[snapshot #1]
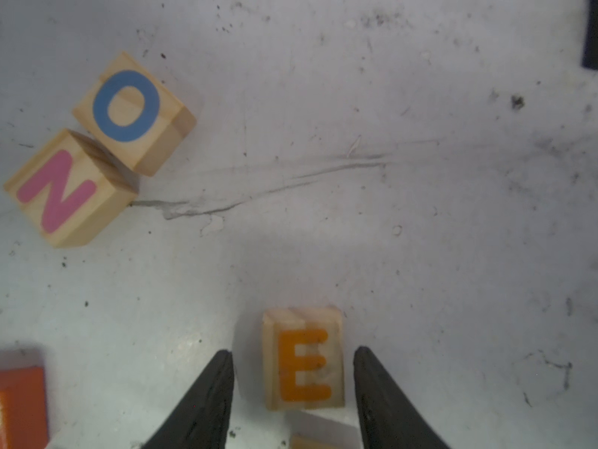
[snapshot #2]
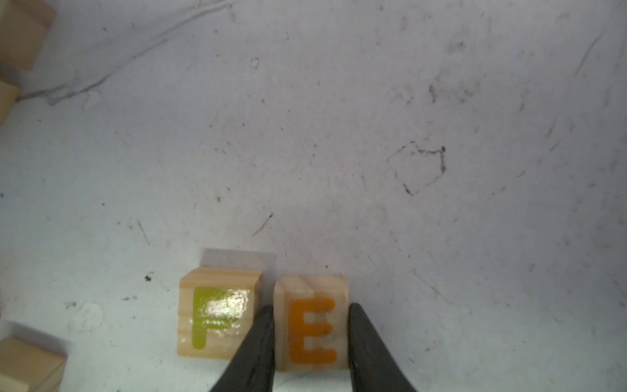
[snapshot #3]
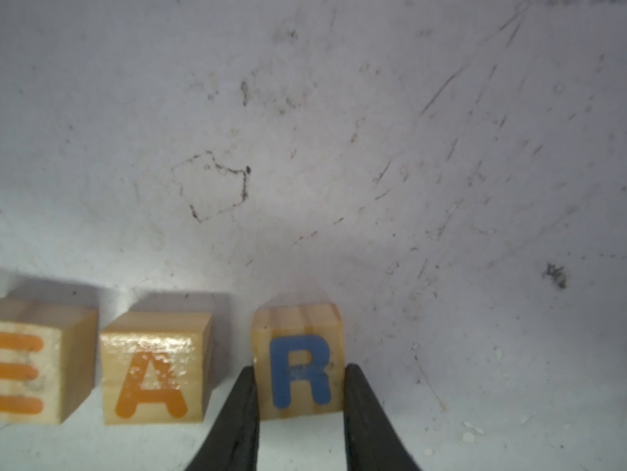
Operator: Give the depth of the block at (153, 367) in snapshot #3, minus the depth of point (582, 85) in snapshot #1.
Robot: -1.4 inches
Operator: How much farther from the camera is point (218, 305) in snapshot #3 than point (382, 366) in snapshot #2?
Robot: 1.2 inches
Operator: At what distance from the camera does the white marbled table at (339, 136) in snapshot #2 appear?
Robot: 3.9 inches
